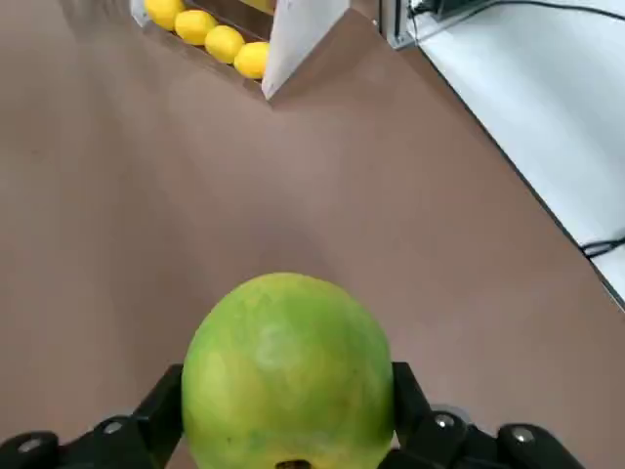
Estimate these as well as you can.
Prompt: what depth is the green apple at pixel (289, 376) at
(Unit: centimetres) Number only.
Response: 10.8

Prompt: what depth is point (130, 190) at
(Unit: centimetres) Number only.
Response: 61.8

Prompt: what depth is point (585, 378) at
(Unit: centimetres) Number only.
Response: 43.2

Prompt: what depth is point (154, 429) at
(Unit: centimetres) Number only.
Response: 10.9

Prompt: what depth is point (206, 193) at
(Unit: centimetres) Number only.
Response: 59.3

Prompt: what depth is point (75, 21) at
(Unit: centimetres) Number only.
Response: 78.8

